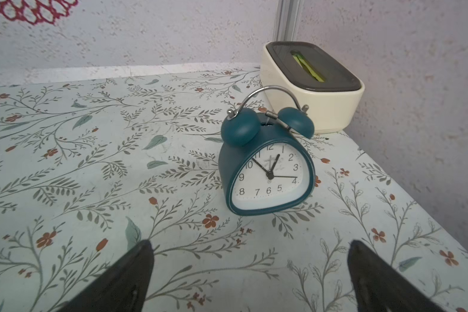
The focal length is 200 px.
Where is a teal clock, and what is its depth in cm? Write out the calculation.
Position in the image: (266, 168)
Edge pixels: (220, 151), (305, 149)
Apparent size = √((305 − 220)² + (151 − 149)²) = 85 px
Real size ≈ 8.1 cm
Depth = focal length × real size / apparent size = 200 × 8.1 / 85 = 19.1 cm
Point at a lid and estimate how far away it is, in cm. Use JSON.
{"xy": [312, 70], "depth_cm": 33.2}
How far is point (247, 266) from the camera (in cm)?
17.5
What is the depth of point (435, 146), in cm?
24.6
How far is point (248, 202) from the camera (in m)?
0.20
